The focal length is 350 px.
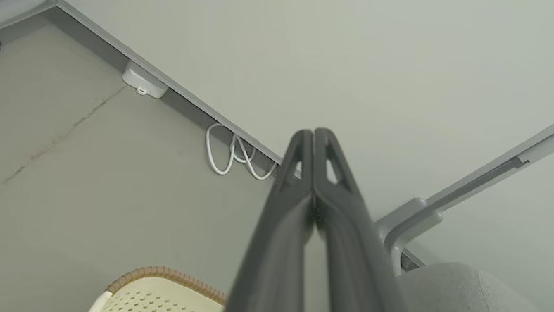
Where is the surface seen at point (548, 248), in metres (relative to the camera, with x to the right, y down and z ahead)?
(0.795, 0.279, 0.935)

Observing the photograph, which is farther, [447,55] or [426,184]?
[426,184]

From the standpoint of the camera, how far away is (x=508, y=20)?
566 mm

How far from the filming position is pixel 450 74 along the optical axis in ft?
2.148

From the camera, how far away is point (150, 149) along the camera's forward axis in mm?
736

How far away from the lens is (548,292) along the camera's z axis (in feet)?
3.500

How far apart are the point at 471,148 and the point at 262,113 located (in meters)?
0.500

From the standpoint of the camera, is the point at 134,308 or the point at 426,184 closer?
the point at 134,308

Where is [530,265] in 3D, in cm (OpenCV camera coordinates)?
(77.9, 34.3, 99.4)

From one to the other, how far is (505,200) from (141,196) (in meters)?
0.863

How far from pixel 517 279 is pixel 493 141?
593 mm

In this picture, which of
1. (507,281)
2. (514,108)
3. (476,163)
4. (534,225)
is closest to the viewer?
(514,108)

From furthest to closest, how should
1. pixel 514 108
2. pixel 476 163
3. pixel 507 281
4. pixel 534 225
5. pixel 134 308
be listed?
1. pixel 507 281
2. pixel 534 225
3. pixel 476 163
4. pixel 514 108
5. pixel 134 308

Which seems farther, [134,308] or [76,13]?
[76,13]

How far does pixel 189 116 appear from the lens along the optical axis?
85.5 centimetres

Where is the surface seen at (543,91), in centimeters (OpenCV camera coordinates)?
(56.6, -13.2, 64.4)

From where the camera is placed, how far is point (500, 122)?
0.708m

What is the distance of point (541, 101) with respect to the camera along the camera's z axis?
0.658 meters

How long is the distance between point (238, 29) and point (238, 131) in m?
0.246

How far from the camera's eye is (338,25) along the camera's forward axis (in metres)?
0.628

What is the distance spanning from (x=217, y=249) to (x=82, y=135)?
32.1 cm

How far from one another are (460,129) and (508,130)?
0.111 m

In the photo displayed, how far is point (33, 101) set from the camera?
63.0 cm
